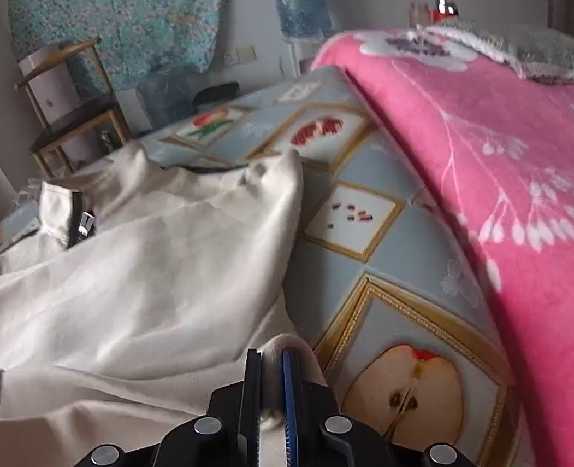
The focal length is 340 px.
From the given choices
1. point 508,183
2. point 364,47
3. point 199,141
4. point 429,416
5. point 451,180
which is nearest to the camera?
point 429,416

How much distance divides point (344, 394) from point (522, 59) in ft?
2.006

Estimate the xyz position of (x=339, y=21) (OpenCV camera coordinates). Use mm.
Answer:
(294, -1177, 1574)

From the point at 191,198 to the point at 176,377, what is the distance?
0.640 ft

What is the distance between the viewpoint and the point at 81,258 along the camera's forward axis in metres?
0.273

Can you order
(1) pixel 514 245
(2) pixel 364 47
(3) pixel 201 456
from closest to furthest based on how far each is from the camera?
1. (3) pixel 201 456
2. (1) pixel 514 245
3. (2) pixel 364 47

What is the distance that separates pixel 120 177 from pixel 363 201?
268mm

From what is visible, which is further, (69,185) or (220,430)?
(69,185)

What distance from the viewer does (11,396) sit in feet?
0.528

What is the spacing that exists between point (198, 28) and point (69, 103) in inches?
30.50

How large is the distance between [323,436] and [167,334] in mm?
149

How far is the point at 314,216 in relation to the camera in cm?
26.8

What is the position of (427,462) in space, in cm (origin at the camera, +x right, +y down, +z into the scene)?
(3.2, 4.8, 5.6)

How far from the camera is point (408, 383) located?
0.156 m

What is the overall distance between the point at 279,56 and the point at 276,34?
136 millimetres

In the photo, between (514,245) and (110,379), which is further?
(514,245)

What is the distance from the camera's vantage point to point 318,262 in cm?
23.5

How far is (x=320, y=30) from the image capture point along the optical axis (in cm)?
145.7

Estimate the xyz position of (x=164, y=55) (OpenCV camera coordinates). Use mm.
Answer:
(-638, -981, 1548)

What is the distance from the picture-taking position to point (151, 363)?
179 mm

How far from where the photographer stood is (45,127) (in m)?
1.220

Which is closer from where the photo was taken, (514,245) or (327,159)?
(514,245)

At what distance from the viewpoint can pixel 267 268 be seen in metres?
0.221
